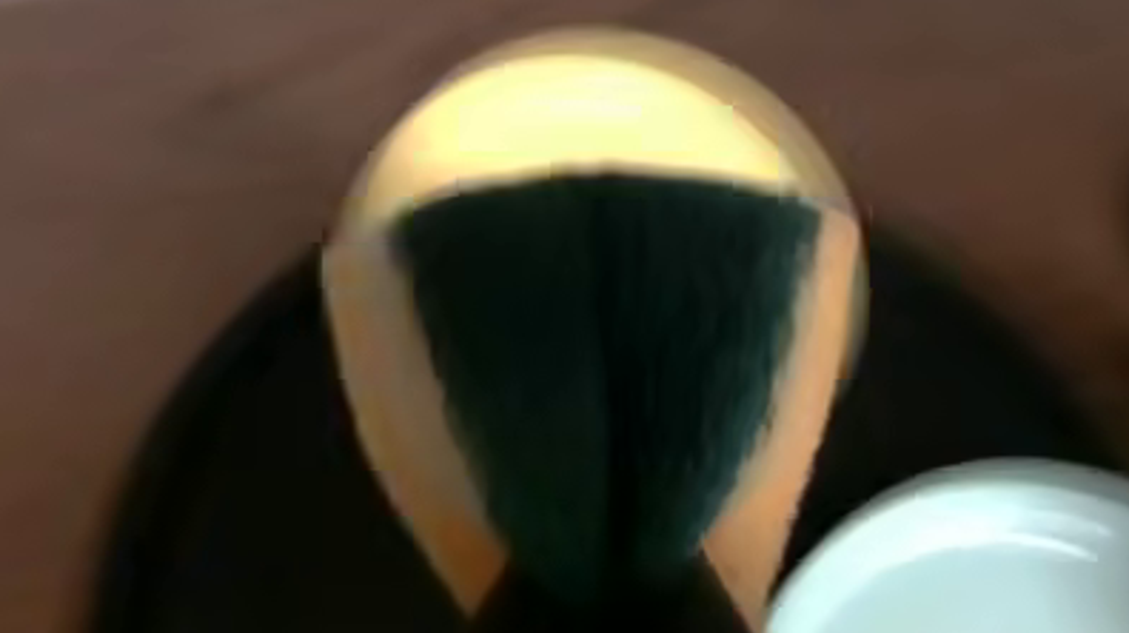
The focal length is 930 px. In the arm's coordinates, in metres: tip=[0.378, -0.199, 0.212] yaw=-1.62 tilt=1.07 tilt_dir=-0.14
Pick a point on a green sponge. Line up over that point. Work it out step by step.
Green sponge: pixel (605, 283)
Spot straight below the gripper: (592, 583)
Error right in the picture: about -0.003 m
Error up in the picture: about 0.022 m
Picture right, in the arm's axes = (cos(yaw), sin(yaw)) = (cos(-1.62), sin(-1.62)) = (-0.049, -0.999)
Picture up, in the arm's axes = (-sin(yaw), cos(yaw)) = (0.999, -0.049)
Move = error right * picture right + error up * picture up = -0.003 * (-0.049, -0.999) + 0.022 * (0.999, -0.049) = (0.022, 0.002) m
New position = tip + move = (0.378, -0.199) + (0.022, 0.002) = (0.400, -0.197) m
Distance to move = sqrt(0.022^2 + 0.002^2) = 0.022 m
Lined up already (within 0.02 m)? 0.022 >= 0.02, so no
